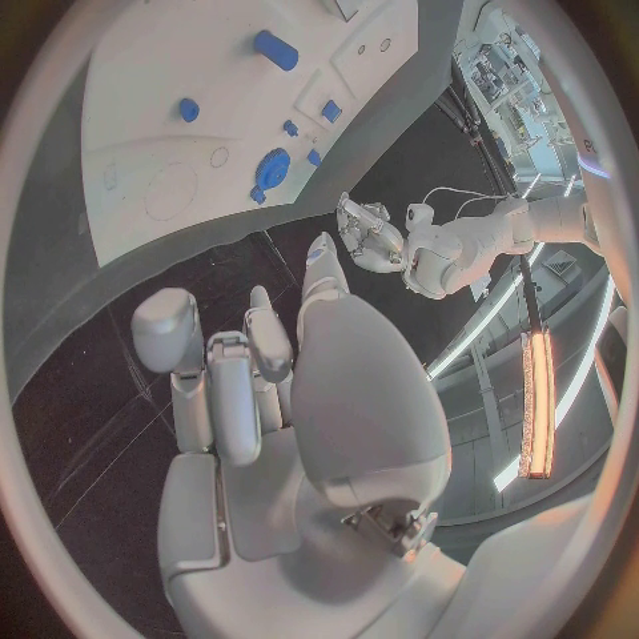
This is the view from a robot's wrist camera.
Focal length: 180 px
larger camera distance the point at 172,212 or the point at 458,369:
The point at 458,369.
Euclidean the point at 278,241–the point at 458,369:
3051 millimetres.
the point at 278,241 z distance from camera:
936 millimetres.
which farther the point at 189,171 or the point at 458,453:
The point at 458,453.
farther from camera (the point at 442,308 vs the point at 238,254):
The point at 442,308.
